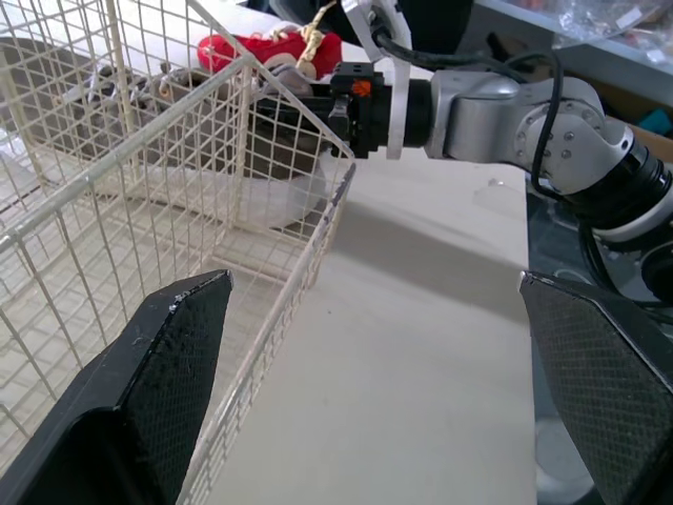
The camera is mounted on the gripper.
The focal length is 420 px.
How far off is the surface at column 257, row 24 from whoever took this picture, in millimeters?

610 millimeters

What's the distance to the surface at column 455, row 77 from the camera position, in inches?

11.1 inches

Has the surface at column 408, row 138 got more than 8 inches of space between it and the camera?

yes

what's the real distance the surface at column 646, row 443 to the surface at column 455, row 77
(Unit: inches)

10.5 inches

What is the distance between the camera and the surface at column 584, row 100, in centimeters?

25.9 centimeters

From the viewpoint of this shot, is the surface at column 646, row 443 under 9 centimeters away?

yes

